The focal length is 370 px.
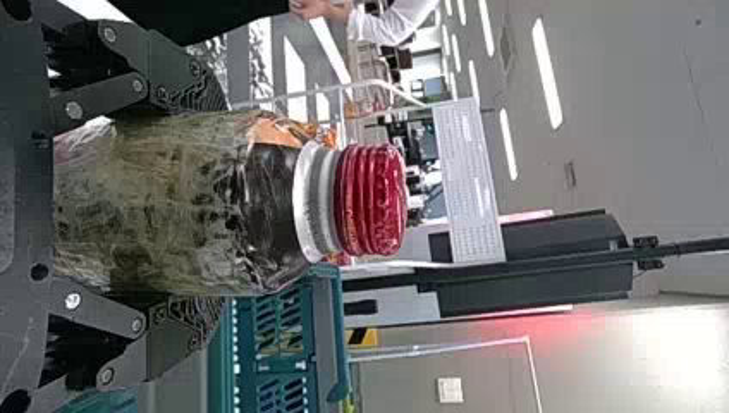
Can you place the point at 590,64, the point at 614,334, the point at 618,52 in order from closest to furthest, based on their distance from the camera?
1. the point at 614,334
2. the point at 618,52
3. the point at 590,64

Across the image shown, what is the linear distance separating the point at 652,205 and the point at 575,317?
4.230ft

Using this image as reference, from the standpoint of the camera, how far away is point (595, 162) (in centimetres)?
337.5

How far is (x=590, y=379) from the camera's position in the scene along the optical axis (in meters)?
1.893

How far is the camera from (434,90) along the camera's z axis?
24.884 ft

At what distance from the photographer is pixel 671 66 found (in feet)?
7.885

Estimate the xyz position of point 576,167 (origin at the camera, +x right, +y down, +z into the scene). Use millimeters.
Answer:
(2145, -377, 3743)

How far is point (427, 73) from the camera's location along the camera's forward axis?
7.698m

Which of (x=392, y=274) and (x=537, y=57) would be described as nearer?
(x=392, y=274)

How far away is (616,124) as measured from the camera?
3.040 metres

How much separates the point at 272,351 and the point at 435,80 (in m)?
7.768

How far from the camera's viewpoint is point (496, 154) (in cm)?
615.6

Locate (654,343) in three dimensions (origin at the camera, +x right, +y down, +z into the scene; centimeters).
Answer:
(146.7, 70.1, 186.7)

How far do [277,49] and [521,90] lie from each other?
3491mm

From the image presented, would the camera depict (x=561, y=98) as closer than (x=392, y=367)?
No

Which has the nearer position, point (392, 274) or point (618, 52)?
point (392, 274)

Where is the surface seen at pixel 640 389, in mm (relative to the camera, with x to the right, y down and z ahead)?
(1379, 924, 1844)

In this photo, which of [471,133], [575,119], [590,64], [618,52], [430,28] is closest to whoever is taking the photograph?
[471,133]

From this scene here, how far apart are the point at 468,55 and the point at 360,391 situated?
20.822 ft

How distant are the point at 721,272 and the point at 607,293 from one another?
126.2 cm

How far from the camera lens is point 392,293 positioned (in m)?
2.194

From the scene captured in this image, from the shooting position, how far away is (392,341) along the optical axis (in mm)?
2144

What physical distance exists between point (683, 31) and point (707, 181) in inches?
37.63
